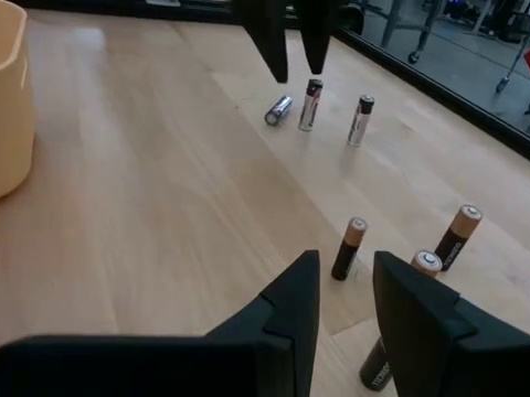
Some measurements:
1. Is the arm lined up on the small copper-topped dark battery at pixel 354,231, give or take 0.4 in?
no
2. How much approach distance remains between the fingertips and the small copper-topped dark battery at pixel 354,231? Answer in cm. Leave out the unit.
7.4
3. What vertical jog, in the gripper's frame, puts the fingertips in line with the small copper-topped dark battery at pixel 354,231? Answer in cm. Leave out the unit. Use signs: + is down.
2.4
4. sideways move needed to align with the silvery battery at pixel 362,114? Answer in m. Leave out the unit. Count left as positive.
-0.031
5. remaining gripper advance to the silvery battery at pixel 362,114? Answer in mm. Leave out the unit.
235
